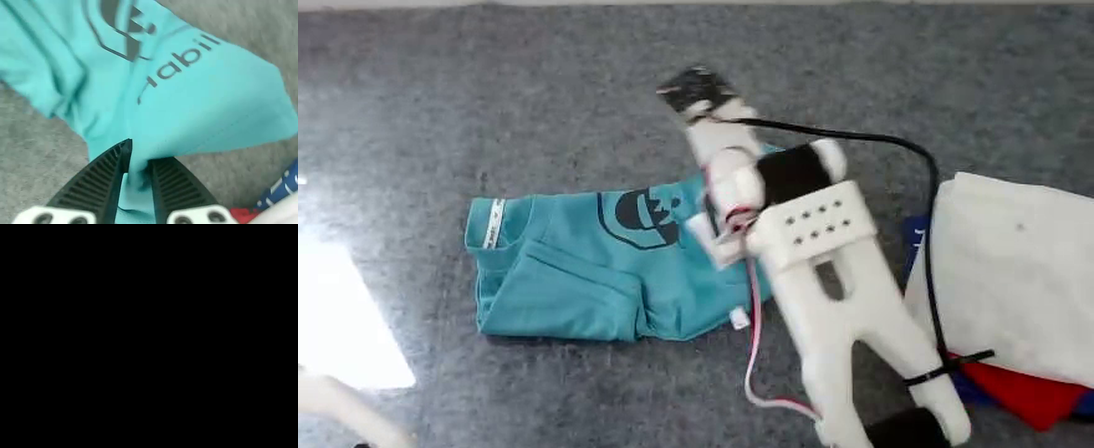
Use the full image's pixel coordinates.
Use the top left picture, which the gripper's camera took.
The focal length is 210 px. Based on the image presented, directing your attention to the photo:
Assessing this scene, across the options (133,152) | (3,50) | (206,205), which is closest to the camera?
(206,205)

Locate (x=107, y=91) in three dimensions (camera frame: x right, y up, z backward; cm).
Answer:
(-4.7, 2.1, -21.1)

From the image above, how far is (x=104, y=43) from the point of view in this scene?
0.207 metres

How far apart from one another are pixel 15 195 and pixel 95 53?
0.585 feet

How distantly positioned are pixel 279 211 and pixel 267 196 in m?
0.031

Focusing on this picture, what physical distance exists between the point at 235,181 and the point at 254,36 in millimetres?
160

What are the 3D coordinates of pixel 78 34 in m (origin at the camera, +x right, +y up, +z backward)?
(-0.073, 0.076, -0.206)

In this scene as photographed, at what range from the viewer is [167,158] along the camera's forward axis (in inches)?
4.48

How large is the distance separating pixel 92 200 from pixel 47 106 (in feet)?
0.502

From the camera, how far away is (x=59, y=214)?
0.234 feet

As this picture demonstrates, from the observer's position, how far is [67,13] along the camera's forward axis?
0.203m

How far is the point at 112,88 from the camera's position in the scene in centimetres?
21.0

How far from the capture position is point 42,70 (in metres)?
0.205

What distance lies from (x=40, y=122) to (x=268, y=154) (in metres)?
0.252

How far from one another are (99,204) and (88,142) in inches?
5.57

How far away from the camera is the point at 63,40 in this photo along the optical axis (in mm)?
206

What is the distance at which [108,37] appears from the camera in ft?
0.677

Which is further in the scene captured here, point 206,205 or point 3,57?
point 3,57

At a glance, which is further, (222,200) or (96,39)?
(222,200)

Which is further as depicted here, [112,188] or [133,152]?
[133,152]

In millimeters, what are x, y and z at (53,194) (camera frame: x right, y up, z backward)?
(-111, -91, -234)

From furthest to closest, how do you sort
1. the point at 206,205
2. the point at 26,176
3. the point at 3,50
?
the point at 26,176 > the point at 3,50 > the point at 206,205

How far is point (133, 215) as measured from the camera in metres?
0.153
